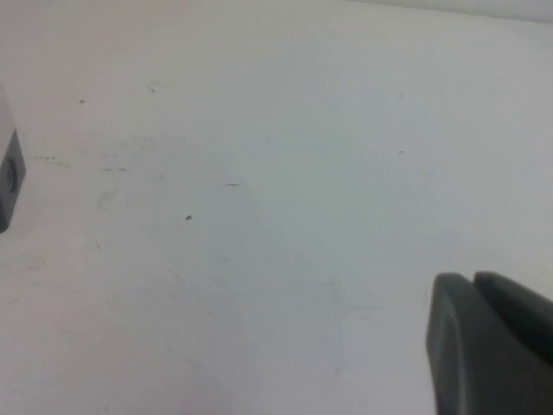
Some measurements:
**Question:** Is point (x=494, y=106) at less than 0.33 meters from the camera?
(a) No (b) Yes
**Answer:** a

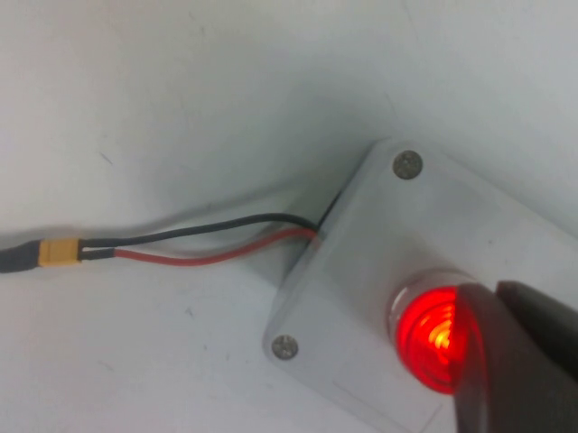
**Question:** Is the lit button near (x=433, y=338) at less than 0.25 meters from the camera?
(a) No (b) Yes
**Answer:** b

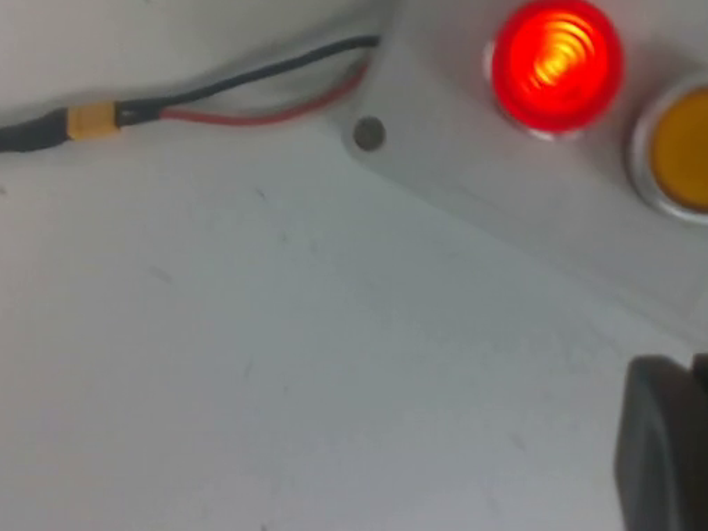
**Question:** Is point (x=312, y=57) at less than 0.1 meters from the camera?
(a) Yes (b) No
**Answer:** b

